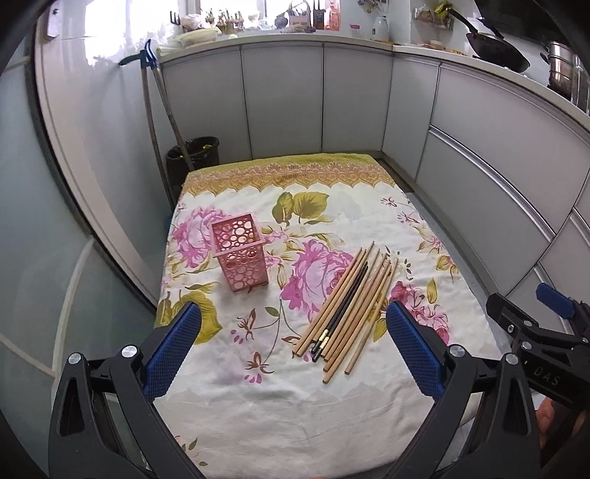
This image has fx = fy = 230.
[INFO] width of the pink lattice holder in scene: 0.068 m.
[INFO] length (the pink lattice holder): 0.121 m.
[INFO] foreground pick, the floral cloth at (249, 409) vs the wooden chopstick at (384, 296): The floral cloth.
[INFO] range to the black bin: 0.852 m.
